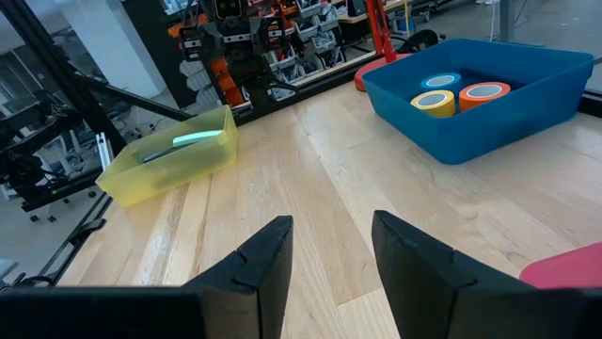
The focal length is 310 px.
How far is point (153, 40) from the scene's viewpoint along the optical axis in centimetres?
408.1

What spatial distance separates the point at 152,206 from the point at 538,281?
0.54m

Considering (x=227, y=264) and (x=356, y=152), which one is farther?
(x=356, y=152)

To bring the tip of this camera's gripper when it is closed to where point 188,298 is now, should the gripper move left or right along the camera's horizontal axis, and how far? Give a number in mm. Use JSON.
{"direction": "left", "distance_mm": 23}

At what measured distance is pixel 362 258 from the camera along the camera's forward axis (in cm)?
28.3

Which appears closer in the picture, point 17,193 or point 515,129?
point 515,129

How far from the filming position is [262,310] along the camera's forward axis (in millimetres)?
61

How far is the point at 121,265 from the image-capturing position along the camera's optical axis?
408 millimetres

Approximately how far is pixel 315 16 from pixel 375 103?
2223 millimetres

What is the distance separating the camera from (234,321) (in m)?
0.04

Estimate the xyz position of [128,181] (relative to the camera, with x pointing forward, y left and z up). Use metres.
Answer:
(0.543, 0.311, -0.016)

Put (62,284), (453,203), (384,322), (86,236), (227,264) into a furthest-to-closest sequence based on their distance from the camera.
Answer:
(86,236) → (62,284) → (453,203) → (384,322) → (227,264)

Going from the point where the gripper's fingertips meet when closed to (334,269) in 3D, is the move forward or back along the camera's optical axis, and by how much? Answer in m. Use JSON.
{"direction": "forward", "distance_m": 0.173}

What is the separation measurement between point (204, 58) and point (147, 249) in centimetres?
33.4

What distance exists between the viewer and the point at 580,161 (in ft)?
0.96

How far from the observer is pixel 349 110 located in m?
0.60

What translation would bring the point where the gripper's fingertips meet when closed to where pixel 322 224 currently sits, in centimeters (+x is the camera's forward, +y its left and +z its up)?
(23.2, -1.4, -4.0)

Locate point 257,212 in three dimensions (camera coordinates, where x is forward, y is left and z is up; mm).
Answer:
(408, 58, -54)

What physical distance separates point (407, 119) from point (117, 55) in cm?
532.4

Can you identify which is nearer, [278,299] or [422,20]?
[278,299]

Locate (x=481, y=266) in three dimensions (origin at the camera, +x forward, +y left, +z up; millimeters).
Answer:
(64, -39, -20)

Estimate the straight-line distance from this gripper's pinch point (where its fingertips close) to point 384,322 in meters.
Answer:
0.16

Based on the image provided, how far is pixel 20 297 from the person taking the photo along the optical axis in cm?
3.4

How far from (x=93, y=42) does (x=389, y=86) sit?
527.5 cm

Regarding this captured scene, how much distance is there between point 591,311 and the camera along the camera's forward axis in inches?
1.32

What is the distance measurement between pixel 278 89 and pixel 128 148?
15.09 inches

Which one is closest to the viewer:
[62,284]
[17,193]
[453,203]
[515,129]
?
[453,203]
